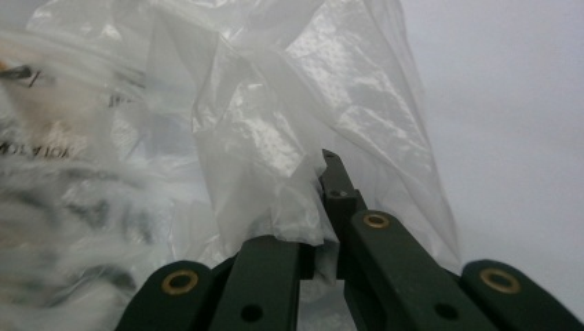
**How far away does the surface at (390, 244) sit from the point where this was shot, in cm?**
6.9 centimeters.

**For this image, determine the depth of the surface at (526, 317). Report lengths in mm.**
52 millimeters.

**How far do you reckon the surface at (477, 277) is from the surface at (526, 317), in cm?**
0.9 centimeters.

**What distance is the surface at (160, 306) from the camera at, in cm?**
5.1 centimeters.

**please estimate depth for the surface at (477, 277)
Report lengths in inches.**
2.3 inches.

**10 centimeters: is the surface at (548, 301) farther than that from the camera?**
No.

